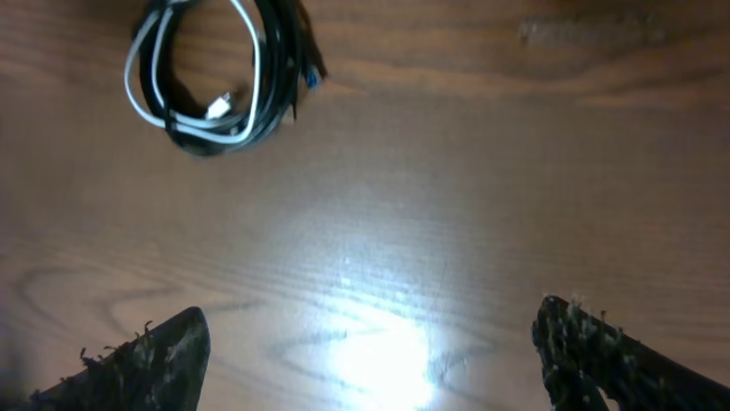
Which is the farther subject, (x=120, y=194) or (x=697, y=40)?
(x=120, y=194)

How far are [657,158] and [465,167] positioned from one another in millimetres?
118

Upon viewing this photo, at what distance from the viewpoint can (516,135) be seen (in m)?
0.25

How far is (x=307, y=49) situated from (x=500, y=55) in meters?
0.14

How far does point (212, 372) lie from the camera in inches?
13.80

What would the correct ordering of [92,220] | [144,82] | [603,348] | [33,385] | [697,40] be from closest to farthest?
[603,348] < [697,40] < [144,82] < [92,220] < [33,385]

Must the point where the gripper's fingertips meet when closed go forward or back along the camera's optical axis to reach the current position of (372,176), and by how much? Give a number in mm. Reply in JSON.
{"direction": "forward", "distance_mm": 186}

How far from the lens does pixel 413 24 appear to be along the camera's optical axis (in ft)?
0.84

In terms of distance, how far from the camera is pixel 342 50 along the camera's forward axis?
0.27 meters

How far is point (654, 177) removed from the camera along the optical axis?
0.23 meters

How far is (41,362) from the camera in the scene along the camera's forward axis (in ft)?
1.34

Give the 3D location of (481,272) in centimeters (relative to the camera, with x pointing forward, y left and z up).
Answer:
(27.2, -8.9, -5.0)

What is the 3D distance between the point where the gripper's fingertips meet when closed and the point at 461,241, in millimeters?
192

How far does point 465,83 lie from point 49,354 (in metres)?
0.51

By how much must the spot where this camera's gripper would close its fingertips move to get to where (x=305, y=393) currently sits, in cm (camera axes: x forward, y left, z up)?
(23.3, 5.0, -13.4)

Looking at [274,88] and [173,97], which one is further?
[173,97]

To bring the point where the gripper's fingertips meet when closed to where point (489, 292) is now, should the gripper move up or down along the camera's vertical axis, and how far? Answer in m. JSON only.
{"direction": "down", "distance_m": 0.031}

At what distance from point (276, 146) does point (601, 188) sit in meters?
0.24

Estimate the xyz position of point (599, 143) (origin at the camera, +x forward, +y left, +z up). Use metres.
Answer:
(0.239, -0.155, 0.039)

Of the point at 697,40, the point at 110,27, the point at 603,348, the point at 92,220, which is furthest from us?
the point at 92,220

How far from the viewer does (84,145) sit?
0.34 metres

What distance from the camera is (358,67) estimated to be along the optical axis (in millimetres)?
270

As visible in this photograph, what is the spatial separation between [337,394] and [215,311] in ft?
0.43

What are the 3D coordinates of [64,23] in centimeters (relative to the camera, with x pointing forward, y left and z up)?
(32.7, 26.5, 16.1)

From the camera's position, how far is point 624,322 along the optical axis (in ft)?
0.83

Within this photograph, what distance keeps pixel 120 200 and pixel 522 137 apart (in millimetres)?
351

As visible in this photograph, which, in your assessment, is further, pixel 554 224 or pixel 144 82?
pixel 144 82
